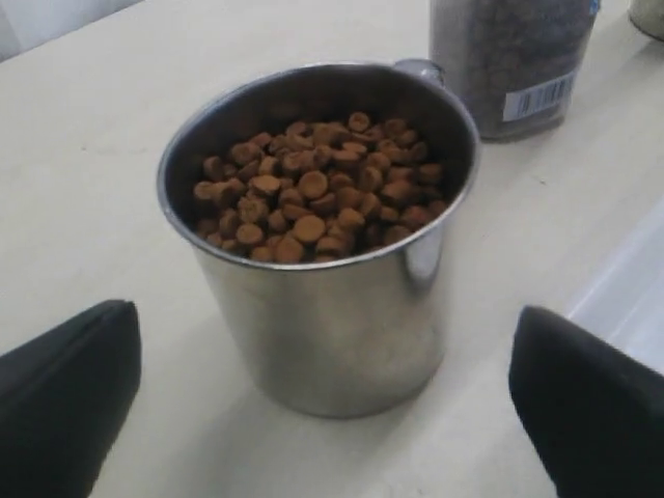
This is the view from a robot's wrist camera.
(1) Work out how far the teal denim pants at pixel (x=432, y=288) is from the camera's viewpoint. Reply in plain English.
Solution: I don't see any teal denim pants in this image.
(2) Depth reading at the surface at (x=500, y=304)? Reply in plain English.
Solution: Its depth is about 7.3 in.
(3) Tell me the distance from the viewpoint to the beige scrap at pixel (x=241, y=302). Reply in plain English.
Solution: I can't find the beige scrap in this picture.
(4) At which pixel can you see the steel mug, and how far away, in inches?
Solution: (x=333, y=310), 4.7 in
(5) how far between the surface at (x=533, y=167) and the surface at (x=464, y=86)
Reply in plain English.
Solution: Roughly 1.9 in in a straight line.
